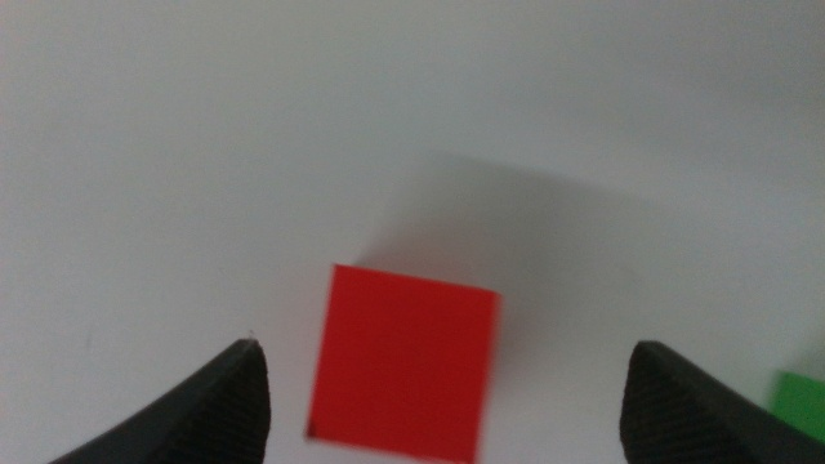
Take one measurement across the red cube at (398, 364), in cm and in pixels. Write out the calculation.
Actual size ~ 4.6 cm
Opposite edges: (321, 351), (487, 379)
Size in pixels = sqrt((487 - 321)**2 + (379 - 351)**2) = 168 px
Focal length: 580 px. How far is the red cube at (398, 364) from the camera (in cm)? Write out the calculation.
Distance = focal length * actual size / size in pixels = 580 * 4.6 / 168 = 15.9 cm
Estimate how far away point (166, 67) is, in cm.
22.3
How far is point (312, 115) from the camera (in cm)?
22.2
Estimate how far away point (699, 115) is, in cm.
22.3
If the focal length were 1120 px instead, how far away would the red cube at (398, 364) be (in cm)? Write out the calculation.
Distance = focal length * actual size / size in pixels = 1120 * 4.6 / 168 = 30.7 cm
